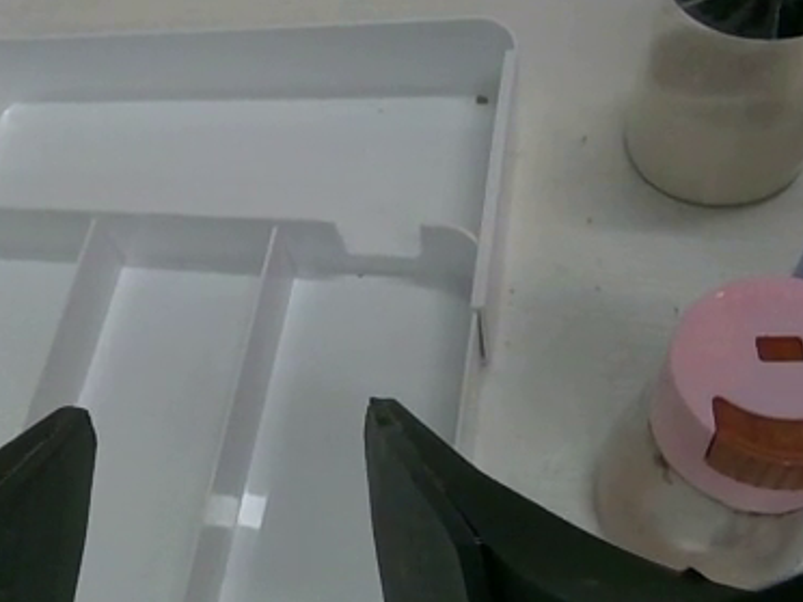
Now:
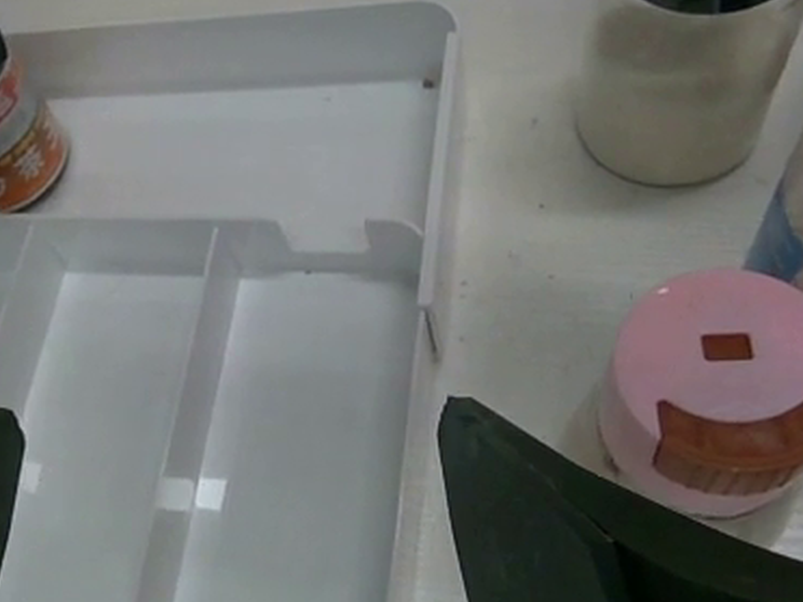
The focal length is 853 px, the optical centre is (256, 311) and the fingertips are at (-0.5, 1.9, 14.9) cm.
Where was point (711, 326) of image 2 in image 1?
[765, 329]
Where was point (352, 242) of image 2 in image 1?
[407, 247]
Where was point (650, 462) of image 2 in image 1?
[703, 456]
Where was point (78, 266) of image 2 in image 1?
[137, 262]
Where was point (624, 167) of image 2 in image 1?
[672, 186]
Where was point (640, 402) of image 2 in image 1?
[696, 398]
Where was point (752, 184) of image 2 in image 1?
[797, 207]
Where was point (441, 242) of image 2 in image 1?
[494, 250]
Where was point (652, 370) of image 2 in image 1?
[709, 368]
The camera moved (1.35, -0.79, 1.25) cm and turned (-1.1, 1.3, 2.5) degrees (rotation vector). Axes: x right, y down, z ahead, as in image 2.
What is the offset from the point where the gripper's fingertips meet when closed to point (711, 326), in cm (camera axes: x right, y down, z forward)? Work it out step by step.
In image 1: (765, 329)
Lens distortion: small
With the camera's turn undone = (765, 329) rotated by (1.1, -1.3, -2.5) degrees = (739, 291)
Shift in y = 291 - 326 = -35 px
Pixels from centre = 291 - 311 = -20 px
Depth = (focal length * move down - pixels from centre * move ahead) / shift = (853 * (-0.79) - (-20) * 1.25) / (-35) = (-673.87 - (-25)) / (-35) = -648.87 / (-35) = 18.5 cm
Right of the camera = (x - centre x) * depth / focal length = (711 - 256) * 18.5 / 853 = 9.9 cm
Down from the camera = (y - centre y) * depth / focal length = (326 - 311) * 18.5 / 853 = 0.3 cm
From the fingertips = (right, down, depth) - fingertips = (9.9, 0.3, 18.5) - (-0.5, 1.9, 14.9) = (10.4, -1.6, 3.6) cm
Between the fingers? no
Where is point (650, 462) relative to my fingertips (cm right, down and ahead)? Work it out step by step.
In image 1: (703, 456)
Lens distortion: small
With the camera's turn undone = (703, 456) rotated by (1.1, -1.3, -2.5) degrees = (683, 419)
Shift in y = 419 - 462 = -43 px
Pixels from centre = 419 - 311 = 108 px
Depth = (focal length * move down - pixels from centre * move ahead) / shift = (853 * (-0.79) - 108 * 1.25) / (-43) = (-673.87 - 135) / (-43) = -808.87 / (-43) = 18.8 cm
Right of the camera = (x - centre x) * depth / focal length = (650 - 256) * 18.8 / 853 = 8.7 cm
Down from the camera = (y - centre y) * depth / focal length = (462 - 311) * 18.8 / 853 = 3.3 cm
From the fingertips = (right, down, depth) - fingertips = (8.7, 3.3, 18.8) - (-0.5, 1.9, 14.9) = (9.2, 1.4, 3.9) cm
Between the fingers? no
